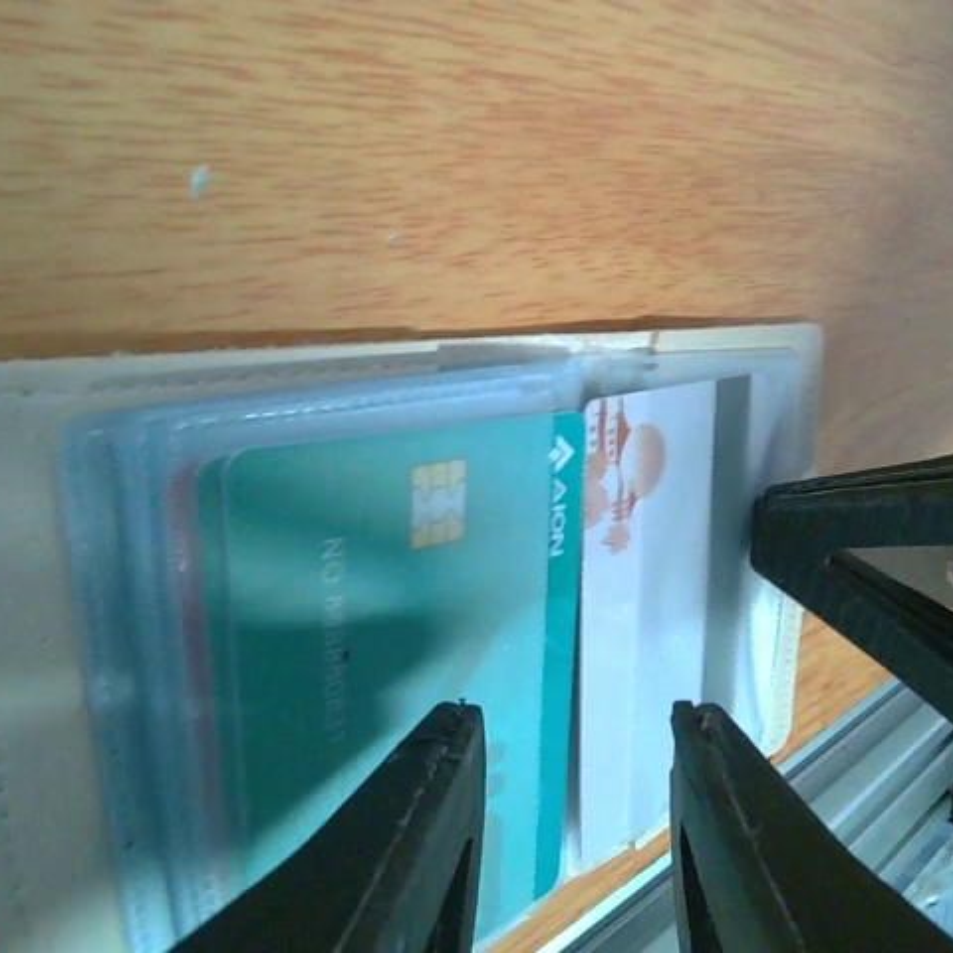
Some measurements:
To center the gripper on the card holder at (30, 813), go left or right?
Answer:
left
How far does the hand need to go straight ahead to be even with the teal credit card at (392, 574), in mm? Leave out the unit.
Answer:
12
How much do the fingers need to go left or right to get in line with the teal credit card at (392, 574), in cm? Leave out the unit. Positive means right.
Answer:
-2.4
